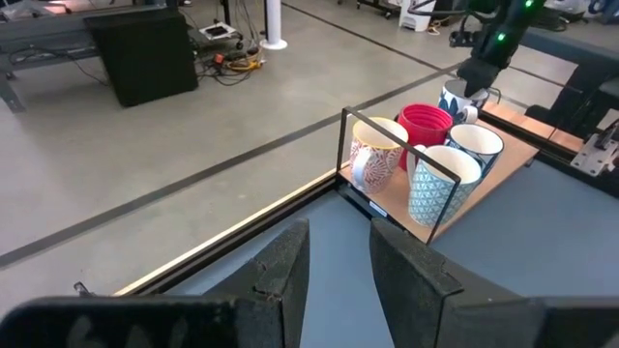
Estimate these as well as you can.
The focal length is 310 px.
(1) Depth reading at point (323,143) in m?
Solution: 2.19m.
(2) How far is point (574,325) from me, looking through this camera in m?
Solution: 0.04m.
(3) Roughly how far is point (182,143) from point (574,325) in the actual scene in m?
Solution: 2.25m.
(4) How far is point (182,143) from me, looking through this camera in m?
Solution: 2.09m.
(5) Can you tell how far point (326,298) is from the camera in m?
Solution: 0.44m.
